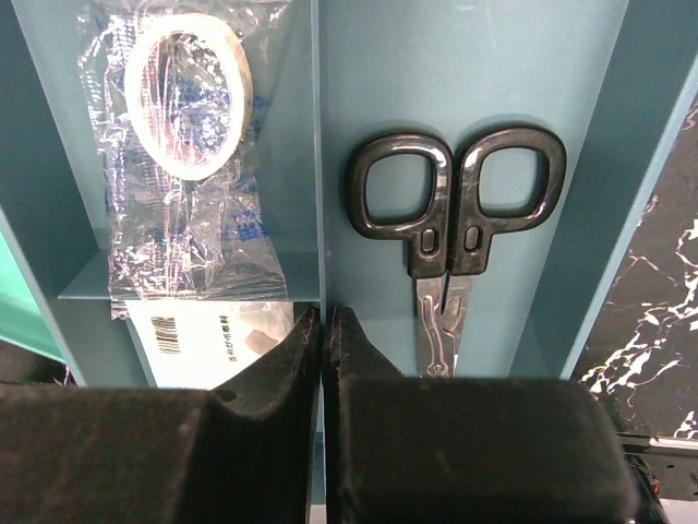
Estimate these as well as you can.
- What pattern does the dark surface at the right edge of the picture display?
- It displays irregular white veins resembling those of marble.
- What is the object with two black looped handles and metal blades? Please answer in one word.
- Scissors
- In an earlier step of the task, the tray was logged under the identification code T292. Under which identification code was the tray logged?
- The tray was logged under the identification code T292.
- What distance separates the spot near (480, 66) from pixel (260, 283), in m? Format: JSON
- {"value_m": 0.089}
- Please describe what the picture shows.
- A dark gripper is positioned over a blue-grey compartmented tray that holds black-handled scissors, a ring-shaped roll in clear plastic packaging, and a white item bearing a barcode.
